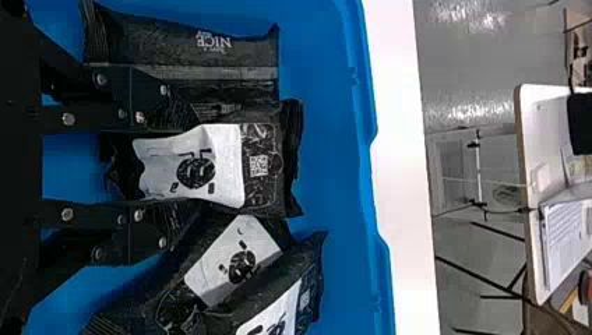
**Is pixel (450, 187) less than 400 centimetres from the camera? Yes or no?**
Yes

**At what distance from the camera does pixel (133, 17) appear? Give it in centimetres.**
18.1 centimetres

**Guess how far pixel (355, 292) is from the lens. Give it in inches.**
10.1 inches

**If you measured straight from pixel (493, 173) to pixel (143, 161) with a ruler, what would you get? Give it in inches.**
104.5 inches

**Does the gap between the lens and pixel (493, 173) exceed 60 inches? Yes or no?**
Yes

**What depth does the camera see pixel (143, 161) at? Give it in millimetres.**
182 millimetres

